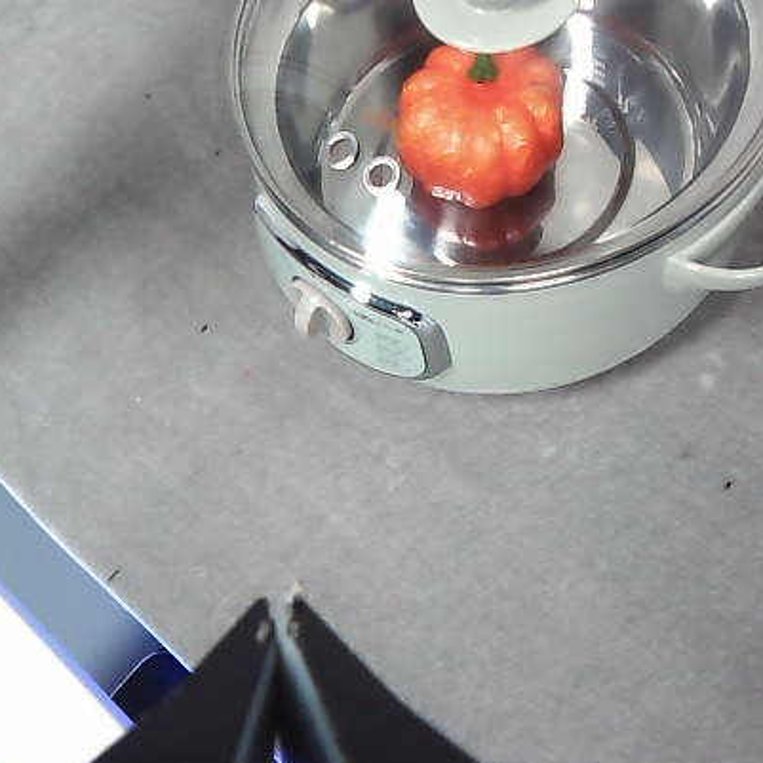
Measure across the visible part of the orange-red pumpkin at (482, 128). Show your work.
Physical span ~ 7.7 cm
Edges: (396, 126), (562, 130)
Span in the image = sqrt((562 - 396)**2 + (130 - 126)**2) = 166 px
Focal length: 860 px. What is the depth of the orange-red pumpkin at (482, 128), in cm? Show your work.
Depth = focal length * physical span / span in the image = 860 * 7.7 / 166 = 39.9 cm
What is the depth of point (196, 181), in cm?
55.8
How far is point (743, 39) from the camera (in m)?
0.358
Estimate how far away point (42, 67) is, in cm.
61.7
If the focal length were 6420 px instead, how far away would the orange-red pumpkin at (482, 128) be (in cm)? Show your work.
Depth = focal length * physical span / span in the image = 6420 * 7.7 / 166 = 297.8 cm
